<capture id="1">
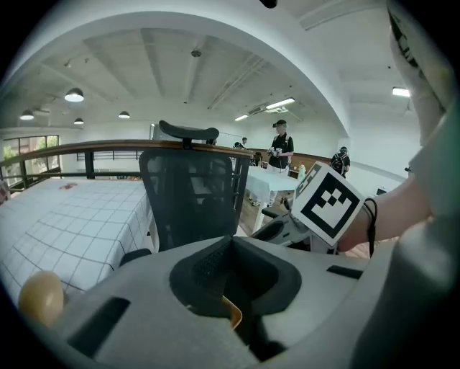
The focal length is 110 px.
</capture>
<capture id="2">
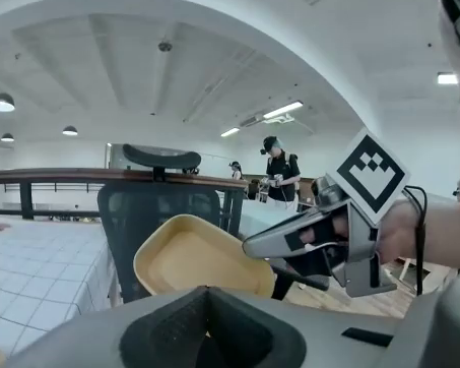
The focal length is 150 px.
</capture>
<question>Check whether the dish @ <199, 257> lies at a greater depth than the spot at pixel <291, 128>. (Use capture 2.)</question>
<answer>No</answer>
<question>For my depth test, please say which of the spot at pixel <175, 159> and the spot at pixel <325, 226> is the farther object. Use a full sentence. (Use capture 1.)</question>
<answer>Of the spot at pixel <175, 159> and the spot at pixel <325, 226>, the one with the larger depth is the spot at pixel <175, 159>.</answer>
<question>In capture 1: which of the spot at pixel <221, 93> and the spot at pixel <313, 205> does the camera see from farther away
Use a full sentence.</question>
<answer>Comparing the spot at pixel <313, 205> and the spot at pixel <221, 93>, the more distant object is the spot at pixel <221, 93>.</answer>
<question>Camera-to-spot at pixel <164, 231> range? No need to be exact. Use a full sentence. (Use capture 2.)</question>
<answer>Seen from the camera, the spot at pixel <164, 231> lies at a depth of 207 millimeters.</answer>
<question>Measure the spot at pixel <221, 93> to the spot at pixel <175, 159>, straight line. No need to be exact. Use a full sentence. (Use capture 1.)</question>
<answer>Going straight from the spot at pixel <221, 93> to the spot at pixel <175, 159> covers 4889 millimeters.</answer>
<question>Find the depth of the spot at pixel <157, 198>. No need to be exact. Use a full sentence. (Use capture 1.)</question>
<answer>The camera sees the spot at pixel <157, 198> at a depth of 444 millimeters.</answer>
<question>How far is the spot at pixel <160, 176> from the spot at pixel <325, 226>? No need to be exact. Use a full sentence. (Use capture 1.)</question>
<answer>A string stretched from the spot at pixel <160, 176> to the spot at pixel <325, 226> would measure 579 millimeters.</answer>
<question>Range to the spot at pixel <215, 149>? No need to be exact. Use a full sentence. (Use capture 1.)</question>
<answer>Seen from the camera, the spot at pixel <215, 149> lies at a depth of 814 millimeters.</answer>
